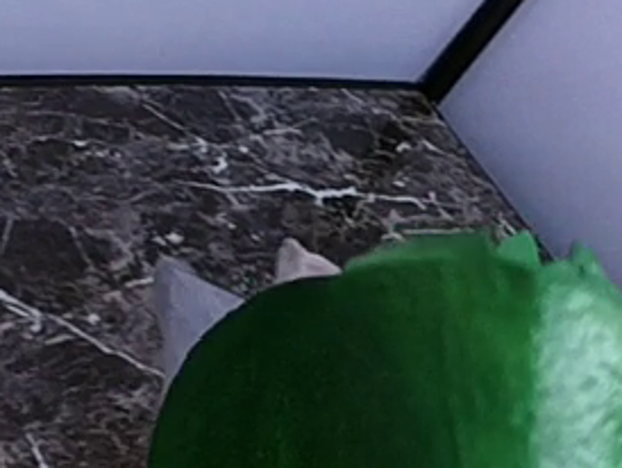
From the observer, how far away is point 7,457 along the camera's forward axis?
41.2cm

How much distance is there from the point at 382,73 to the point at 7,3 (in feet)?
1.68

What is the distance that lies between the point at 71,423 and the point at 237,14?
17.14 inches

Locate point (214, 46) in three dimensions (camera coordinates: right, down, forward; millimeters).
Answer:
(-98, -183, 752)

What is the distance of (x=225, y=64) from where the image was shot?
0.78 m

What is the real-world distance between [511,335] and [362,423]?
0.042 feet

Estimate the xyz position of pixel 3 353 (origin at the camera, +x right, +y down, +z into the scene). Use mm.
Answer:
(-191, 72, 454)

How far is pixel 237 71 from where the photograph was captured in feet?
2.63

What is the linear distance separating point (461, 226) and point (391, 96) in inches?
7.95

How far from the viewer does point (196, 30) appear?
72.2cm

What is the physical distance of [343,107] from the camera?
847mm

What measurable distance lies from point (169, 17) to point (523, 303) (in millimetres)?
686

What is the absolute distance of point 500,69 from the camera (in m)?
0.98

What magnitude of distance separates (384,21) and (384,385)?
86.6cm

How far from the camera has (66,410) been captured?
0.45 metres

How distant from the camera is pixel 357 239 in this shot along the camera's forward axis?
27.63 inches

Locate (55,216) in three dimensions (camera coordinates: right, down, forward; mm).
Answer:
(-185, -12, 545)

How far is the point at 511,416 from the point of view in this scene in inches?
1.92
